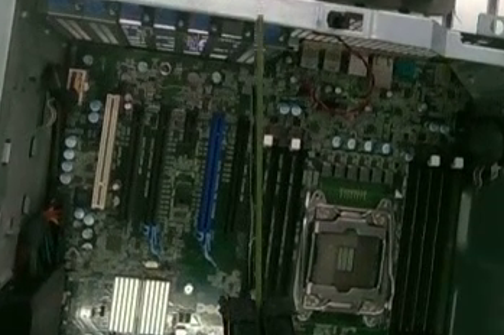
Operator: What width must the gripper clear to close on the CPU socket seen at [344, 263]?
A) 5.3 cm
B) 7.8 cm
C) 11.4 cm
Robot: B)
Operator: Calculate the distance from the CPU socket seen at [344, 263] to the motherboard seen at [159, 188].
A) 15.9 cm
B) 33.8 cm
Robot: A)
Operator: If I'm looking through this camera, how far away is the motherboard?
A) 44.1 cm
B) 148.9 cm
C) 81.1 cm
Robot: A)
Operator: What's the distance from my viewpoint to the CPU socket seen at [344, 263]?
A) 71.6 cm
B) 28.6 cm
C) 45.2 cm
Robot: C)
